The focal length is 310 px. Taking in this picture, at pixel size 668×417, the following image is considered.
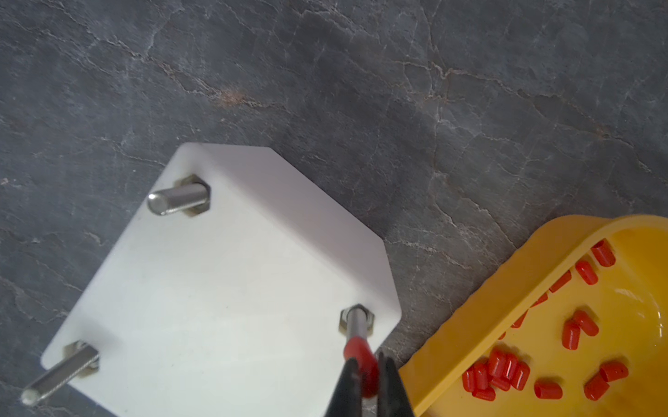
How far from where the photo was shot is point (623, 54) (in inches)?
7.81

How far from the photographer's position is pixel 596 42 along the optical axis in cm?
19.9

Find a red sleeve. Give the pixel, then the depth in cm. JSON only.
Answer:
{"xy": [357, 349], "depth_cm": 9.7}

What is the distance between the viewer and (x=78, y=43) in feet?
0.752

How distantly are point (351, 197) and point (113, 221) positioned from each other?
17.7 centimetres

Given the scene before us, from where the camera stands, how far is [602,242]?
0.213 m

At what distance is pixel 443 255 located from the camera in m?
0.231

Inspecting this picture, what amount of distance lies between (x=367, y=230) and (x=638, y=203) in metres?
0.208

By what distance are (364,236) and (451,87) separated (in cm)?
11.7

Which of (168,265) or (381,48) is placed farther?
(381,48)

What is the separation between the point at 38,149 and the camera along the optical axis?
9.56 inches

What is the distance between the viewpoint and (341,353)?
0.424ft

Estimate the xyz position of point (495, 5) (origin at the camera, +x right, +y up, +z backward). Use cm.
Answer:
(11.2, 13.2, -20.1)

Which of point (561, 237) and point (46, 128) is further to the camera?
point (46, 128)

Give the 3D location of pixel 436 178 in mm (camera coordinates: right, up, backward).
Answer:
(77, 21, -222)

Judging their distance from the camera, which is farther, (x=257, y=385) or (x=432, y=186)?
(x=432, y=186)

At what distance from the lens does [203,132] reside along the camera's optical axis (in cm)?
23.1

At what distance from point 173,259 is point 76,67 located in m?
0.190
